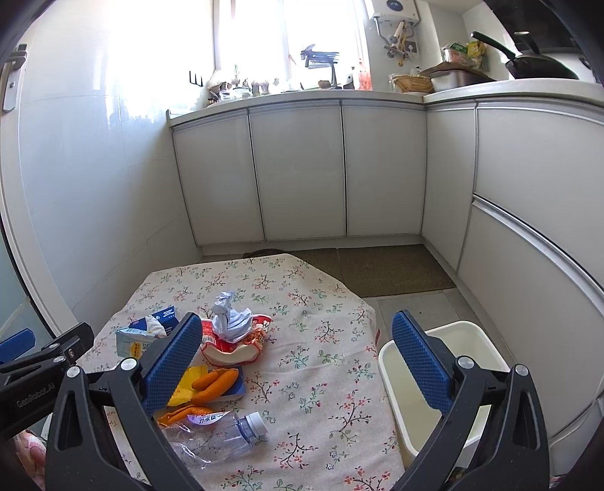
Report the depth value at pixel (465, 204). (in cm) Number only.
64.8
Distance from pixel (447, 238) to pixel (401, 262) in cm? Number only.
25.7
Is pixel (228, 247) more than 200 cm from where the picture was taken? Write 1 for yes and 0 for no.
0
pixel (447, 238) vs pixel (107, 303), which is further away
pixel (447, 238)
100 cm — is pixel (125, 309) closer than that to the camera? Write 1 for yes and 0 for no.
1
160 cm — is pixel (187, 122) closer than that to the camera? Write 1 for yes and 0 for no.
1
